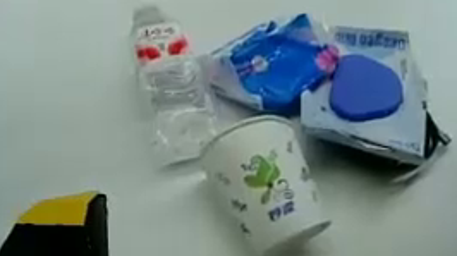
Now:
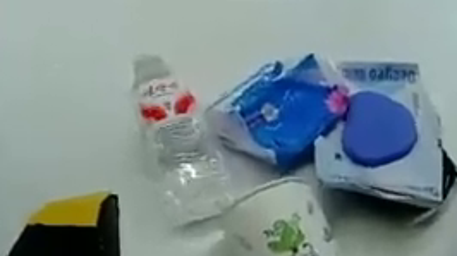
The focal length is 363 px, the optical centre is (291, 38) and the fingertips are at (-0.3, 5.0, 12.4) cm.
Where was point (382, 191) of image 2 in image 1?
[363, 141]
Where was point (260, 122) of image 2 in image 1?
[249, 71]
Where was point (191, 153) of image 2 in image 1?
[181, 91]
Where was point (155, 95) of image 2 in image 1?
[150, 38]
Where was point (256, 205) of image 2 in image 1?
[236, 140]
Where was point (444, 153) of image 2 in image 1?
[428, 116]
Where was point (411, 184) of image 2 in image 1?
[393, 139]
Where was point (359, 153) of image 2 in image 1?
[345, 109]
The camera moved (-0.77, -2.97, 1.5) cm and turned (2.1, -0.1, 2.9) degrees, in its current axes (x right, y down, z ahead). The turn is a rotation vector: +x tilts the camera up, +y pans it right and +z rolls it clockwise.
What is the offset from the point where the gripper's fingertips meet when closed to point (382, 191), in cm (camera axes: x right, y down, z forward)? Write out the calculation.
Same point in image 1: (363, 141)
Lens distortion: too large to triangulate
Depth by eye ~ 25.3 cm
Right of the camera ~ 6.9 cm
Down from the camera ~ 11.7 cm
From the fingertips = (right, down, depth) - fingertips = (6.9, 11.7, 25.3) - (-0.3, 5.0, 12.4) = (7.2, 6.7, 12.9) cm
Between the fingers? no
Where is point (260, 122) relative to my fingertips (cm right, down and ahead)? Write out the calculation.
Same point in image 1: (249, 71)
Lens distortion: small
Without the rotation = (249, 71) rotated by (-2.1, 0.1, -2.9) degrees = (252, 87)
Disparity in y = 87 - 122 = -35 px
Pixels from centre = 87 - 38 = 49 px
Depth = (focal length * move down - pixels from centre * move ahead) / disparity = (363 * (-2.97) - 49 * 1.5) / (-35) = (-1078.11 - 73.5) / (-35) = -1151.61 / (-35) = 32.9 cm
Right of the camera ~ -2.9 cm
Down from the camera ~ 7.8 cm
From the fingertips = (right, down, depth) - fingertips = (-2.9, 7.8, 32.9) - (-0.3, 5.0, 12.4) = (-2.6, 2.8, 20.5) cm
Between the fingers? no
